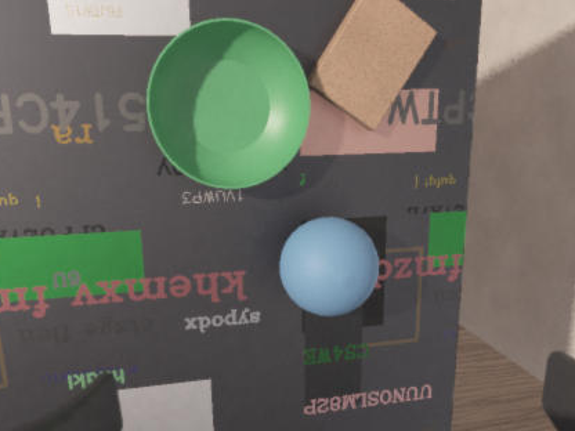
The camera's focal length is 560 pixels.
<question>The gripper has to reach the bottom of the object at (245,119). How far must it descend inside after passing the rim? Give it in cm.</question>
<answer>2.2</answer>
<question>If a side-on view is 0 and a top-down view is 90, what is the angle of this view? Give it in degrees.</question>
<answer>74</answer>
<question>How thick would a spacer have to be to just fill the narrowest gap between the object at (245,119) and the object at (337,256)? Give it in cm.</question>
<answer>3.3</answer>
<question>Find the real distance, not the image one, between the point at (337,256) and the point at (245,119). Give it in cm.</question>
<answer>9.5</answer>
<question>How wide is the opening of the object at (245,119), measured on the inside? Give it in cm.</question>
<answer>8.3</answer>
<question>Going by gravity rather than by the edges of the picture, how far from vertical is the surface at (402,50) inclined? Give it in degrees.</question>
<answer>90</answer>
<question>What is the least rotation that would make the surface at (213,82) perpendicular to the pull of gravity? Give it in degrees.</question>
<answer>0</answer>
